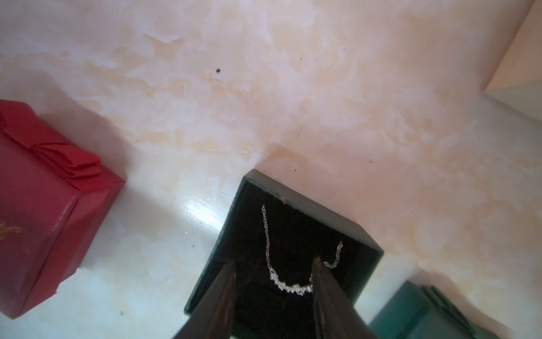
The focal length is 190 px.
The z-distance from the camera to the surface at column 390, row 127 is 123 mm.
The z-distance from the camera to the surface at column 465, row 92 is 119 mm.
From the viewpoint of this photo, the surface at column 493, row 219 is 124 mm away.
Seen from the camera, the surface at column 443, row 221 lies at a depth of 126 mm.
The camera is separated from the surface at column 337, row 85 by 122 mm.
The 3D distance between the surface at column 493, row 219 and the surface at column 443, row 221 comes to 31 mm.
